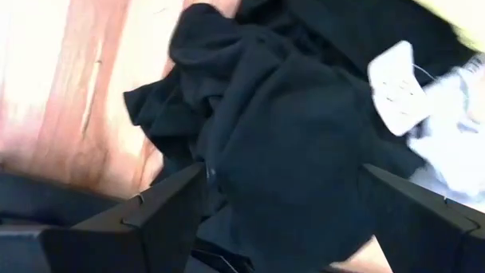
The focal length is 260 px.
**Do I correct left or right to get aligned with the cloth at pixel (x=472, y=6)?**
right

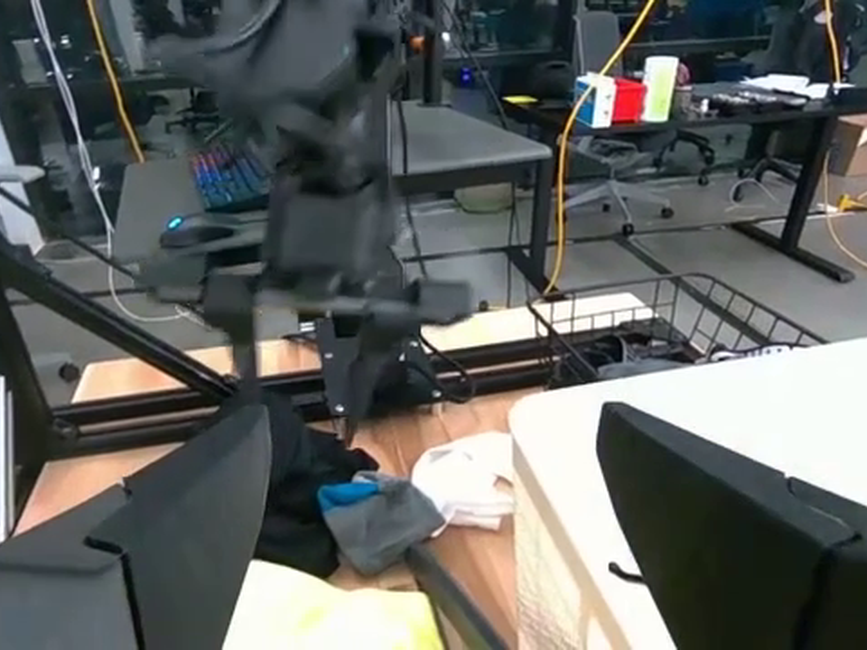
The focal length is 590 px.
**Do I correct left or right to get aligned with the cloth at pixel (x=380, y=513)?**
left

